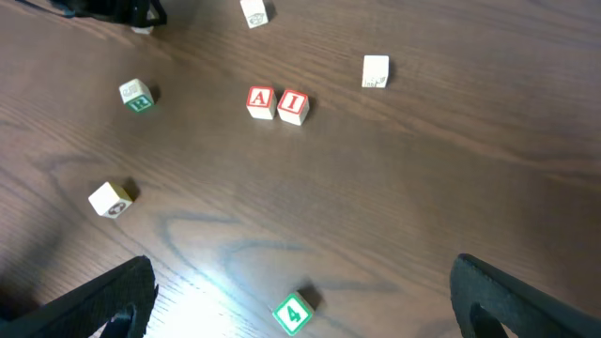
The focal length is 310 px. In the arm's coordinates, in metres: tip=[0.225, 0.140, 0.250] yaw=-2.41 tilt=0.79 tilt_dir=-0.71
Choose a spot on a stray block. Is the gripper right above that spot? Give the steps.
Stray block: pixel (377, 62)
Where the gripper would land: (328, 281)
Offset right in the image ≈ 0.070 m
Offset up in the image ≈ 0.258 m
Image right, in the arm's axes = (cos(yaw), sin(yaw)) = (cos(-2.41), sin(-2.41)) = (-0.744, -0.668)
Image up, in the arm's axes = (-sin(yaw), cos(yaw)) = (0.668, -0.744)
Move = offset right × image right + offset up × image up = 0.070 × (-0.744, -0.668) + 0.258 × (0.668, -0.744) = (0.120, -0.239) m
Goal = tip + move = (0.225, 0.140) + (0.120, -0.239) = (0.345, -0.099) m
Distance to move = √(0.120² + (-0.239)²) = 0.267 m
Lined up (within 0.02 m)? 0.267 ≥ 0.02, so no
